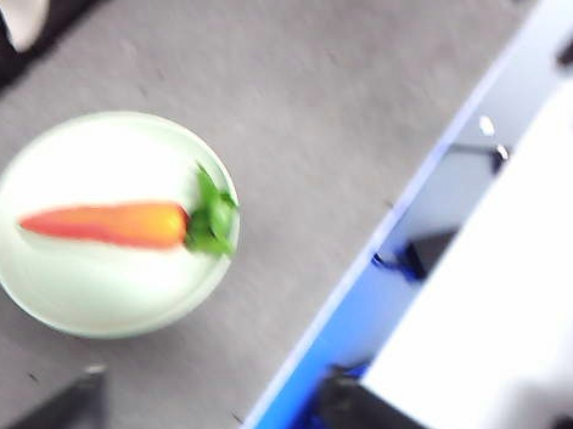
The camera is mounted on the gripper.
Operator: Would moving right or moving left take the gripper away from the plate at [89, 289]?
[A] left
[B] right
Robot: [B]
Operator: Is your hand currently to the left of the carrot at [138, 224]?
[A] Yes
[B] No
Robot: [B]
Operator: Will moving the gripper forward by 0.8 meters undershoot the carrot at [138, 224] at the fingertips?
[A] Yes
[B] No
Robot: [B]
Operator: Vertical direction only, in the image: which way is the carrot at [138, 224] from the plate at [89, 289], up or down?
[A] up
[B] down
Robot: [A]
